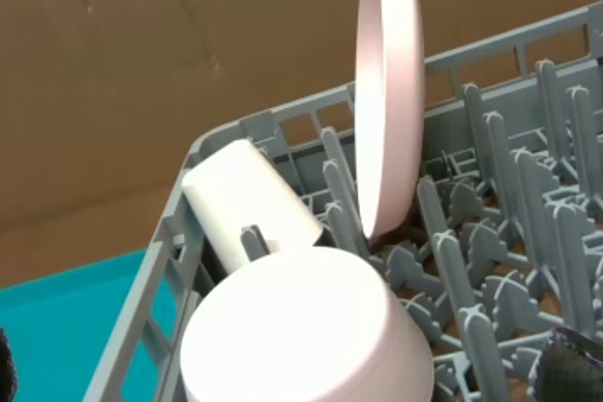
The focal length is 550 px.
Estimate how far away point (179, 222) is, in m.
0.361
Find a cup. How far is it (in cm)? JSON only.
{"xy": [304, 352], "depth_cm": 22.0}
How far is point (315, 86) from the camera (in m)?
0.606
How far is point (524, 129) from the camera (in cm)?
43.5
